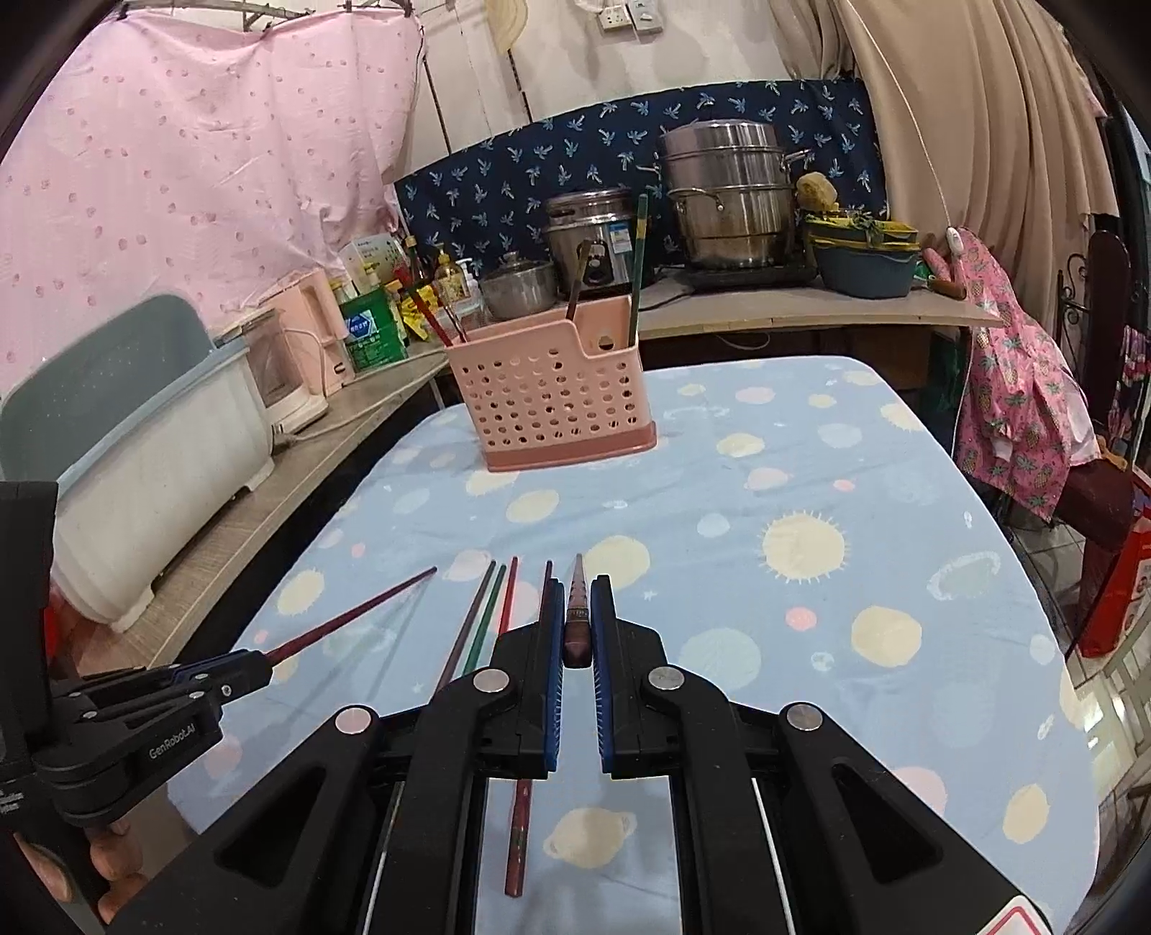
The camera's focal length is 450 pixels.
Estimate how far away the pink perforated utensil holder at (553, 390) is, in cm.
44.7
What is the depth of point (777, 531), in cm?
30.0
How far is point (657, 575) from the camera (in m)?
0.300
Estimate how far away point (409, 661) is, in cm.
28.4
